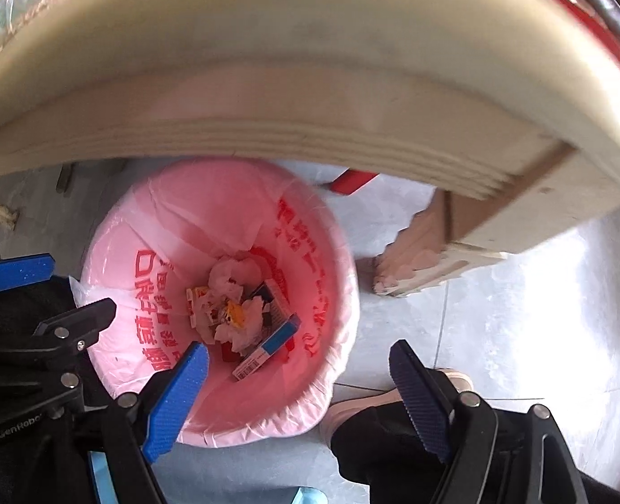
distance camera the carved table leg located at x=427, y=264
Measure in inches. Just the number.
10.2
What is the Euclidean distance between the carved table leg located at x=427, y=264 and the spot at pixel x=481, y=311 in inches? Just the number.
12.6
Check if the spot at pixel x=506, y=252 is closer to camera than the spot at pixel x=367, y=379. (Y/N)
Y
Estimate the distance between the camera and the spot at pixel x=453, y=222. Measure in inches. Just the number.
7.9
